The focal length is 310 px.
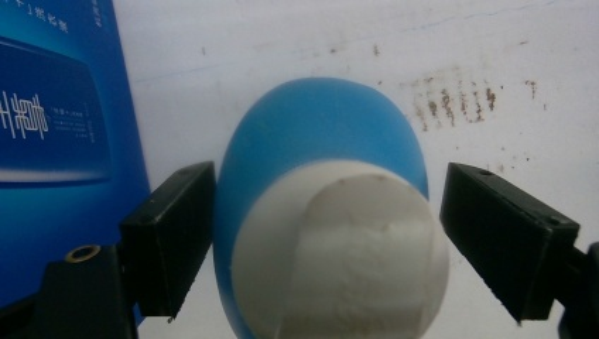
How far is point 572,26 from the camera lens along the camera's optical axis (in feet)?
0.746

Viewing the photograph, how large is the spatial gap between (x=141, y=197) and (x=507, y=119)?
277mm

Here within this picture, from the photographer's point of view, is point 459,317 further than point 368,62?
Yes

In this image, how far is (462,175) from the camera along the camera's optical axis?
3.71 inches

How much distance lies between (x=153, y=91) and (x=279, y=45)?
9.8 cm

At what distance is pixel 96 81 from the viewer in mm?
180

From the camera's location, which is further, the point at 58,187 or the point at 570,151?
the point at 570,151

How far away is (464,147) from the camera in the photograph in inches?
9.21

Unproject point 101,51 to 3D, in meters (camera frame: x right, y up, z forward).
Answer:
(-0.124, 0.074, 0.190)

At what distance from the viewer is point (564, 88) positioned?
9.12 inches

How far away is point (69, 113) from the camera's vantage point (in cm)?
15.4

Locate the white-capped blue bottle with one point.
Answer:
(328,232)

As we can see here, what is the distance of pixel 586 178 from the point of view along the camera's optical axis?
0.239m

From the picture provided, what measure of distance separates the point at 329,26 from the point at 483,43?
0.380 ft

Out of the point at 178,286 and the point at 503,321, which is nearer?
the point at 178,286

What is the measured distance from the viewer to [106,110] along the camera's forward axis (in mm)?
186

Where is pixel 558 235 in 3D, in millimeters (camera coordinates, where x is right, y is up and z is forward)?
(56, -14, 65)
